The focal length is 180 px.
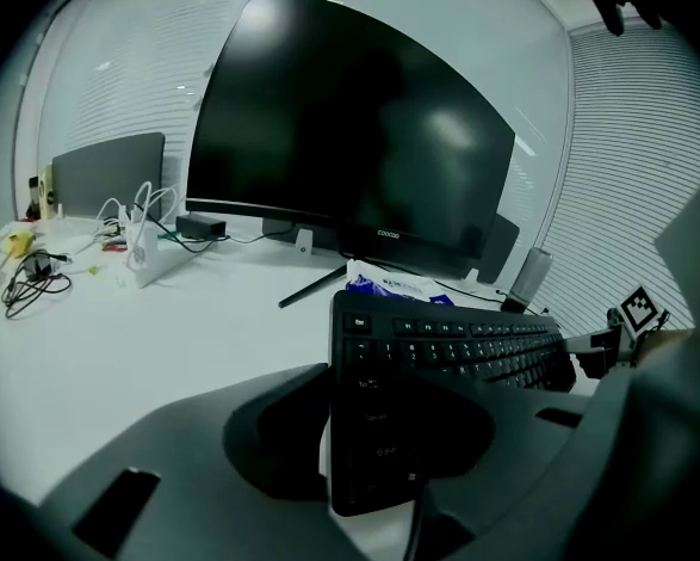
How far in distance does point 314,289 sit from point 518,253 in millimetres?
845

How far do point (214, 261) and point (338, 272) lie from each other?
0.230 metres

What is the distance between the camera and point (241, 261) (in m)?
0.311

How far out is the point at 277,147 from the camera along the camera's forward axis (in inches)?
7.45

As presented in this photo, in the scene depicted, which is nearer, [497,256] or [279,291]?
[279,291]

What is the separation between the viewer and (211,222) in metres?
0.272

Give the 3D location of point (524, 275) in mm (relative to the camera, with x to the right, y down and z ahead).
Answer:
(465, -11, 361)

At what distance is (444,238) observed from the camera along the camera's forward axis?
13.50 inches

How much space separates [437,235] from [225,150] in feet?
1.240

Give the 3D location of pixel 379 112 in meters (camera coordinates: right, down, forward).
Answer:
(0.040, -0.244, 0.200)

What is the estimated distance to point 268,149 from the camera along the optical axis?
7.38 inches

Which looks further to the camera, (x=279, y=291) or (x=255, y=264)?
(x=255, y=264)

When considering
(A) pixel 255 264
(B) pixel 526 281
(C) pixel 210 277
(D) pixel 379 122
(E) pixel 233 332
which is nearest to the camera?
(E) pixel 233 332

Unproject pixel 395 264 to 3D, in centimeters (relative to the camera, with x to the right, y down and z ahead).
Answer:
(12.7, -4.5, 49.1)

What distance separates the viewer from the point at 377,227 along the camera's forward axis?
0.935 ft

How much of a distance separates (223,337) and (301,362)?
0.290ft

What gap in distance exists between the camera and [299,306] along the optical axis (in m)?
0.248

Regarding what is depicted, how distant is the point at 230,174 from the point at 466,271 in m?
0.663

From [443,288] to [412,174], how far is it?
0.306m

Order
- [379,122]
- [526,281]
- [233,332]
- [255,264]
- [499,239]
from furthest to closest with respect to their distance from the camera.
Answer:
[499,239]
[526,281]
[255,264]
[379,122]
[233,332]

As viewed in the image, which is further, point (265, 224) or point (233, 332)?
point (265, 224)

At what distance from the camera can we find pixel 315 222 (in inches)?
9.89

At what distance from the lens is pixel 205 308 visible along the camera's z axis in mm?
192
